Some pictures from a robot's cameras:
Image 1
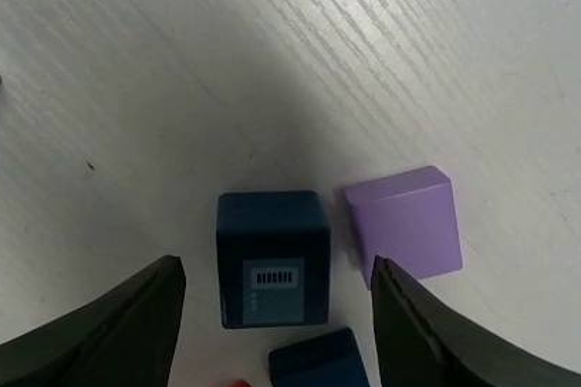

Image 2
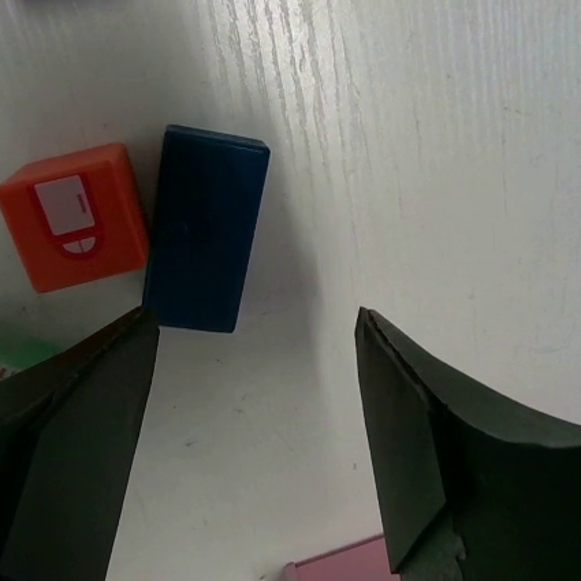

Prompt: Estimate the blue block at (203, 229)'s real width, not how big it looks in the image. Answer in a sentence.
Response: The physical width of the blue block at (203, 229) comes out to 0.029 metres.

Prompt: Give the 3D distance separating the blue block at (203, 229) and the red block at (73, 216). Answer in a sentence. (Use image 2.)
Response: Measured point to point, the blue block at (203, 229) and the red block at (73, 216) are 0.037 metres apart.

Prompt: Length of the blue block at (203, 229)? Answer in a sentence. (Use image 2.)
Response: The true length of the blue block at (203, 229), not its pixel size, is 0.060 metres.

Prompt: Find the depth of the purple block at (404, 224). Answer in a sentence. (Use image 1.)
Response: The z-distance from the camera to the purple block at (404, 224) is 0.161 metres.

